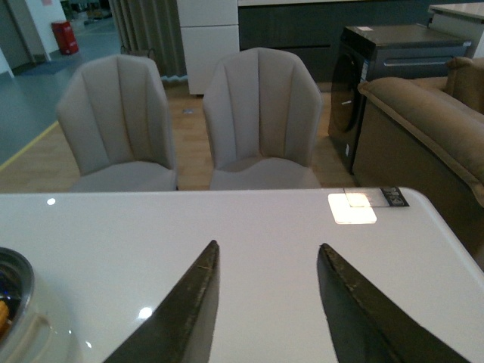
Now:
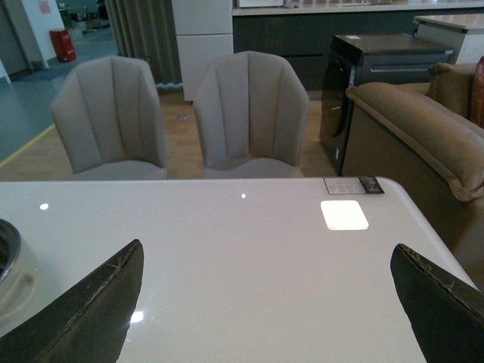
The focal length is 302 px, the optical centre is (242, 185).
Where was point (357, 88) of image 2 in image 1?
[370, 83]
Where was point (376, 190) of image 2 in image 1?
[400, 203]
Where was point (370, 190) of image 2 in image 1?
[393, 203]
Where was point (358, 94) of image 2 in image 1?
[372, 89]
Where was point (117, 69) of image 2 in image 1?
[123, 69]
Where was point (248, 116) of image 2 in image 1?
[259, 116]
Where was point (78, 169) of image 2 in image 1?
[85, 171]
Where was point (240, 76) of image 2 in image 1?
[251, 75]
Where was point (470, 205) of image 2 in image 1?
out of view
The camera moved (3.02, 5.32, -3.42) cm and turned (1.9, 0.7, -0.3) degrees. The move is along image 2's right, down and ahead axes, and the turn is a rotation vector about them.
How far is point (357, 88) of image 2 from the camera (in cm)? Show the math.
Same point in image 1: (370, 83)
Lens distortion: small
Corrected for the turn = (370, 83) rotated by (-1.9, -0.7, 0.3) degrees = (365, 95)
Disparity in x = 365 − 357 = 8 px, too small to triangulate
Depth ≈ 174.3 cm
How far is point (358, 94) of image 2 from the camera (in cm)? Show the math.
Same point in image 1: (372, 89)
Lens distortion: small
Corrected for the turn = (372, 89) rotated by (-1.9, -0.7, 0.3) degrees = (367, 101)
Disparity in x = 367 − 358 = 9 px, too small to triangulate
Depth ≈ 170.7 cm
